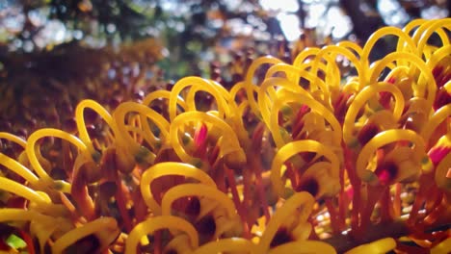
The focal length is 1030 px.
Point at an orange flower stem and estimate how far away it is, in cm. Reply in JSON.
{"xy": [237, 201], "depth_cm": 13.5}
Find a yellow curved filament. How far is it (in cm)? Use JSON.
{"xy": [196, 192], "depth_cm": 12.3}
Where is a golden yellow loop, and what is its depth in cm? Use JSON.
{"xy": [169, 171], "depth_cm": 12.5}
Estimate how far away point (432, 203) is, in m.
0.132
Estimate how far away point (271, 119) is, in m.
0.133
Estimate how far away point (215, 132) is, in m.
0.136
